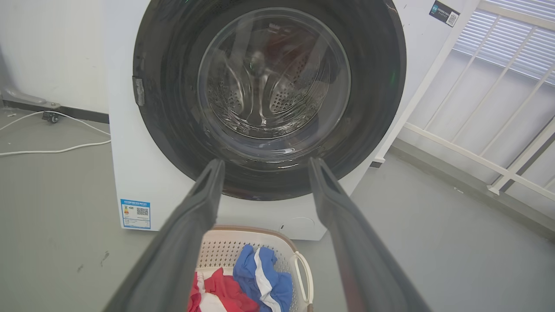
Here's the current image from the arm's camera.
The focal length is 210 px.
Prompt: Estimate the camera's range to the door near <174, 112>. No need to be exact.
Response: 0.40 meters

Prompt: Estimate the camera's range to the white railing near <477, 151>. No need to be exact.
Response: 1.52 meters

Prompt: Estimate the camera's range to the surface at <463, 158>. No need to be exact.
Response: 1.59 meters

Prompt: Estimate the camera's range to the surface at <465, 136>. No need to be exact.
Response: 1.55 meters

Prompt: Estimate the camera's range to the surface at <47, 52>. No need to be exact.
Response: 0.79 meters

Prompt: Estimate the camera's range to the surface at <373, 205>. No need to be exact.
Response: 1.05 meters

